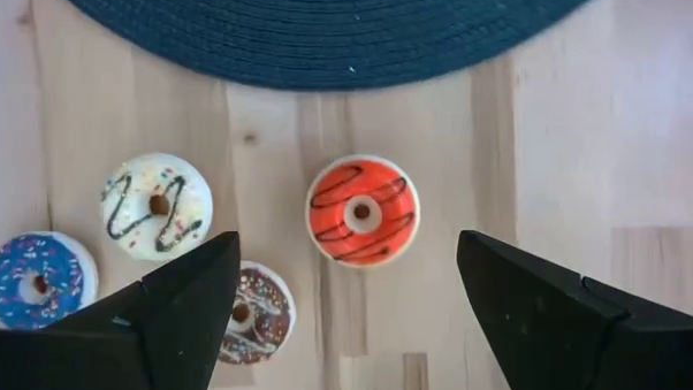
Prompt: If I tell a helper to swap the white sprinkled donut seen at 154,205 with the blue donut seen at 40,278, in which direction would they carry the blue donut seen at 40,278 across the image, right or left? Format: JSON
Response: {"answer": "right"}

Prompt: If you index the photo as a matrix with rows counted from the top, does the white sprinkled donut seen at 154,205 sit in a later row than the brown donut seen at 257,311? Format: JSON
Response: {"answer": "no"}

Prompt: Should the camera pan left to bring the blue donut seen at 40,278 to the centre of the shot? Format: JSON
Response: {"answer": "yes"}

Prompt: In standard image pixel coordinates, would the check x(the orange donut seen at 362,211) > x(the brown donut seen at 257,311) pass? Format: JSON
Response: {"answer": "yes"}

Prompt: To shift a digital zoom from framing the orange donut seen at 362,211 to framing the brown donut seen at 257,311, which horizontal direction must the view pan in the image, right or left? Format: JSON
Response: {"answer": "left"}

